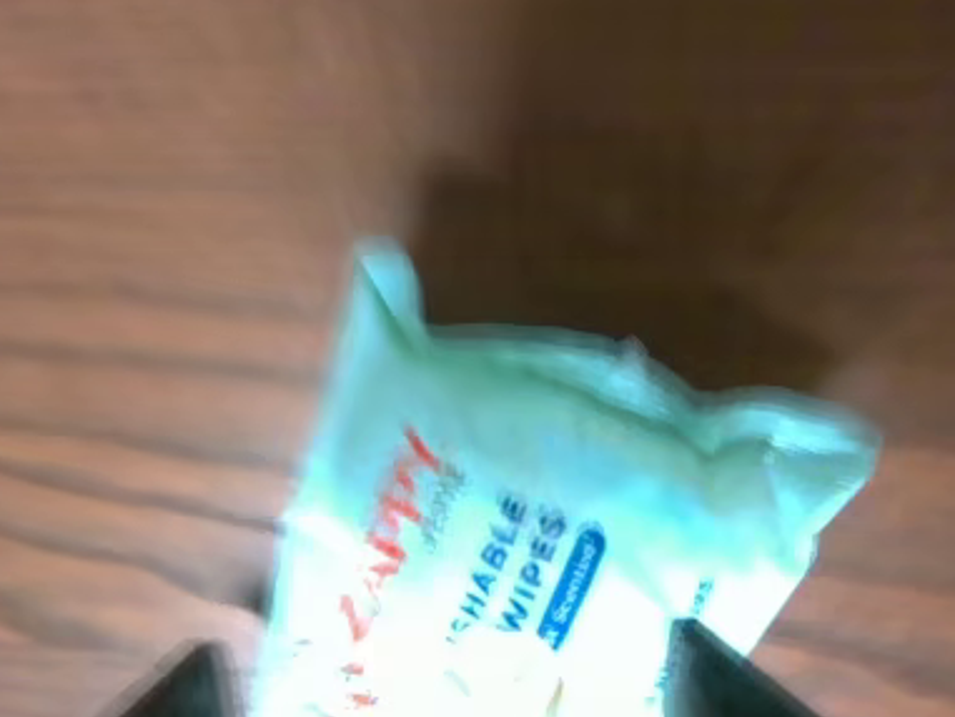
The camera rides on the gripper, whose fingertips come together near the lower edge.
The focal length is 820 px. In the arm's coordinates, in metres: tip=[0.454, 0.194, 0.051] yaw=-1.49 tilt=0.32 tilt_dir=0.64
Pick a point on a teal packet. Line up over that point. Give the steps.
Teal packet: at (547, 505)
Going straight down, the gripper lands at: (450, 629)
Error right in the picture ≈ 0.014 m
Error up in the picture ≈ 0.019 m
Picture right, in the arm's axes = (cos(yaw), sin(yaw)) = (cos(-1.49), sin(-1.49)) = (0.081, -0.997)
Picture up, in the arm's axes = (-sin(yaw), cos(yaw)) = (0.997, 0.081)
Move = error right × picture right + error up × picture up = 0.014 × (0.081, -0.997) + 0.019 × (0.997, 0.081) = (0.020, -0.012) m
Target = tip + move = (0.454, 0.194) + (0.020, -0.012) = (0.474, 0.182) m
Distance to move = √(0.020² + (-0.012)²) = 0.023 m
Lined up before the move (within 0.02 m)? 0.023 ≥ 0.02, so no
